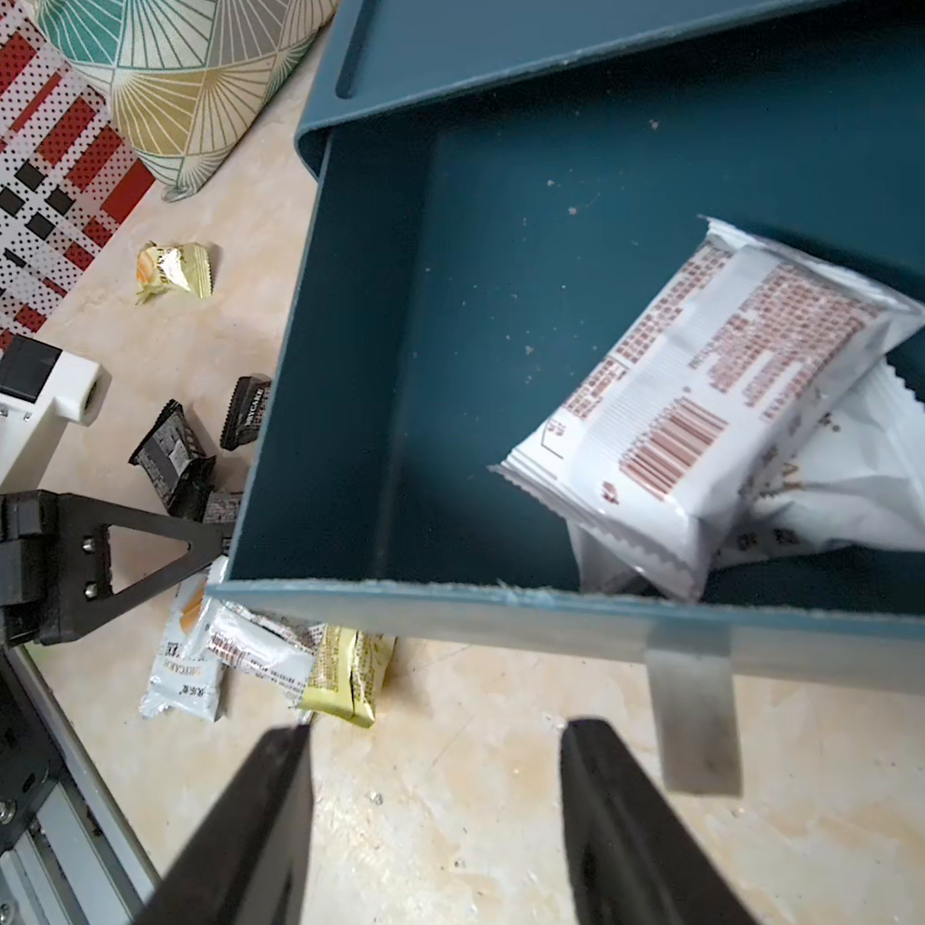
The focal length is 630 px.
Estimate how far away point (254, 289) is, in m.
0.510
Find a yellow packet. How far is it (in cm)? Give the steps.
Pixel: (169, 267)
Endpoints: (137, 274), (210, 269)
Size in pixels = √((210 − 137)² + (274 − 269)²) = 73 px
Physical size ≈ 6.3 cm
Depth = focal length × physical size / size in pixels = 630 × 6.3 / 73 = 54.4 cm
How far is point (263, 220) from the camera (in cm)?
54.3
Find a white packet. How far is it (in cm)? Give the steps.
Pixel: (761, 334)
Endpoints: (595, 536), (826, 263)
Size in pixels = √((826 − 595)² + (536 − 263)²) = 358 px
Physical size ≈ 7.6 cm
Depth = focal length × physical size / size in pixels = 630 × 7.6 / 358 = 13.4 cm
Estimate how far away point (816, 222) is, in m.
0.167
